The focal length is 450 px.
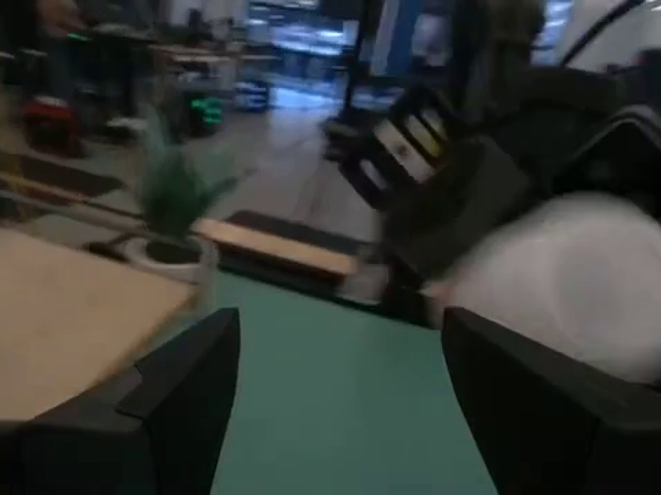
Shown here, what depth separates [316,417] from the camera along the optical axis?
1.445 ft

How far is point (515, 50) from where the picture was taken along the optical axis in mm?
366

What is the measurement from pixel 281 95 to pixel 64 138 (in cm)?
239.2

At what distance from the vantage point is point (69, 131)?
3505 mm

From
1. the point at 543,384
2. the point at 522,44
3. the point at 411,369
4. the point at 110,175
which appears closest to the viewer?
the point at 543,384

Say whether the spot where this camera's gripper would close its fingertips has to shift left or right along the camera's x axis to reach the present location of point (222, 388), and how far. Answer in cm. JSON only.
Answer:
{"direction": "left", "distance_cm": 2.5}

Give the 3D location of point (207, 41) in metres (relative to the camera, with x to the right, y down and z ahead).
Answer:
(-1.294, -2.153, 4.586)

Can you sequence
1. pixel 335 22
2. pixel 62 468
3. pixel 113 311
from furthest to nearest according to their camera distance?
pixel 335 22 > pixel 113 311 > pixel 62 468

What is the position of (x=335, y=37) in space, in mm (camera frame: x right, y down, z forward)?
(43, -2269, 4832)

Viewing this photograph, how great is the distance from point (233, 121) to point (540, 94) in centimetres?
523.2

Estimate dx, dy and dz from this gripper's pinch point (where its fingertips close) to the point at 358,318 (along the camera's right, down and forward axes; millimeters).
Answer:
(34, 78, 507)

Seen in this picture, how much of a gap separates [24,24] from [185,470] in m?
4.810

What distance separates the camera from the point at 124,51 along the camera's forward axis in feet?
12.906

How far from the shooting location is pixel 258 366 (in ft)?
1.612

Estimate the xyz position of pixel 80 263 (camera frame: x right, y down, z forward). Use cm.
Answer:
(-20.1, 1.3, 34.4)

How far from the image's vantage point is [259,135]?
16.320ft

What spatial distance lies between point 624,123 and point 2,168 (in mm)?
3761

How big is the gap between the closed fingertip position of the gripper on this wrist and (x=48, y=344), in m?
0.232

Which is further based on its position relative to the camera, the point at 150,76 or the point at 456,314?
the point at 150,76

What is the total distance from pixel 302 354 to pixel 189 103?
177.95 inches

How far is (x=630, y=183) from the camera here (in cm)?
18.6

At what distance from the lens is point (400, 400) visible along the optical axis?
1.586 ft

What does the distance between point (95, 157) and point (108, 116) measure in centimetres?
66.3

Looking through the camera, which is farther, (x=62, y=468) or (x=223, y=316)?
(x=223, y=316)

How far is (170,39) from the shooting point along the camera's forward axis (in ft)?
14.251

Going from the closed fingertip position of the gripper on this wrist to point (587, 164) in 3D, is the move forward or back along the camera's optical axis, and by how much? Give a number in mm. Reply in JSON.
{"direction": "forward", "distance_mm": 82}
